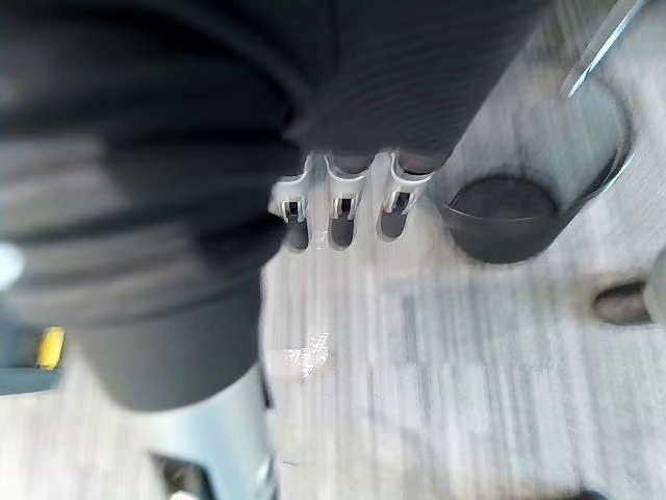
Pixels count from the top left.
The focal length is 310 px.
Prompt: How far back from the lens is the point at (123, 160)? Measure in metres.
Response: Approximately 0.042 m.

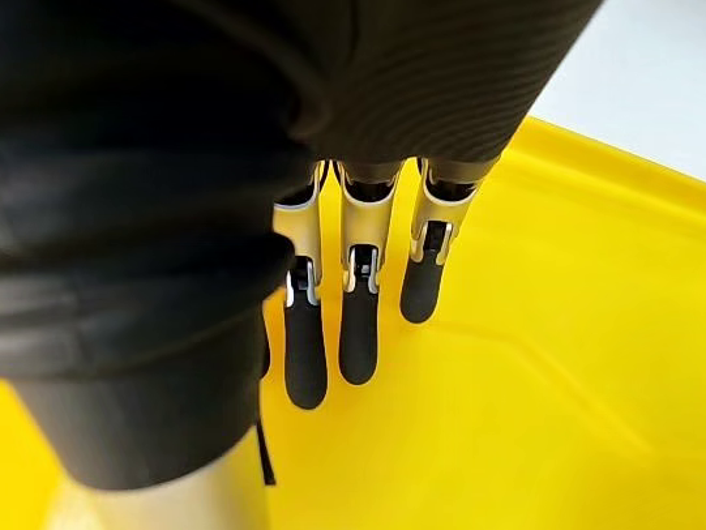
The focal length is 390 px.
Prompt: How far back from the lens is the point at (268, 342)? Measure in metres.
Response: Approximately 0.144 m.

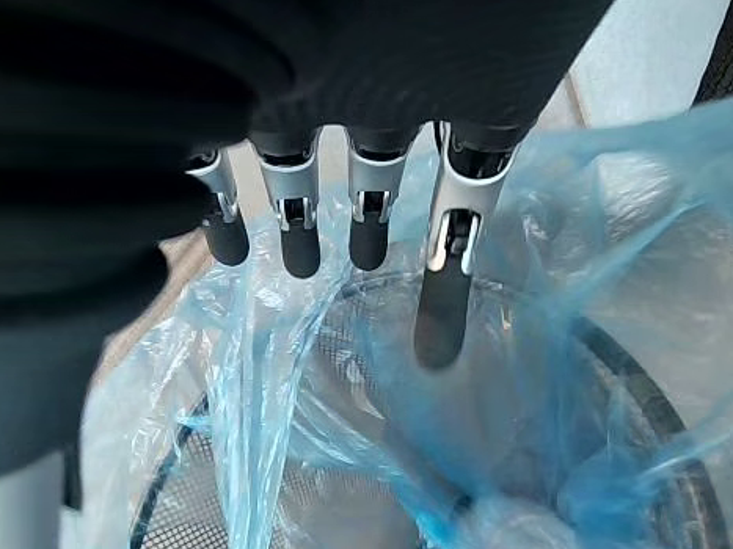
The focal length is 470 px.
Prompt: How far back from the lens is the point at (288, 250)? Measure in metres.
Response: Approximately 0.188 m.

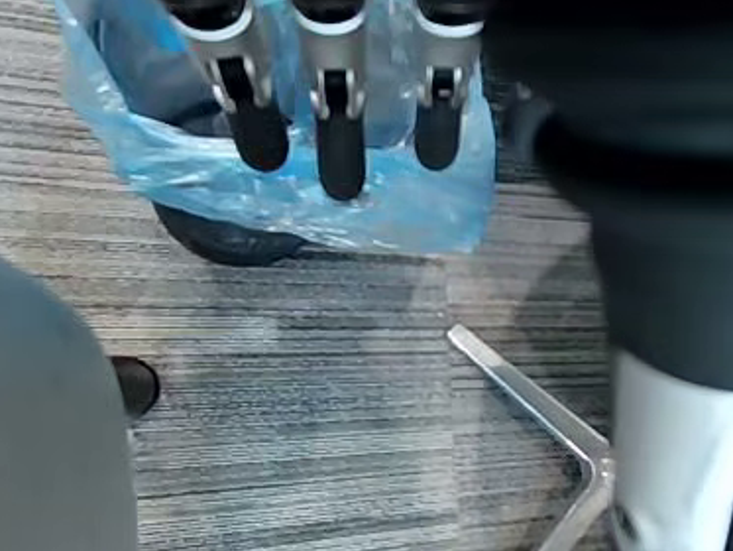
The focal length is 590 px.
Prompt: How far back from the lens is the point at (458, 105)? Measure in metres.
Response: Approximately 0.155 m.

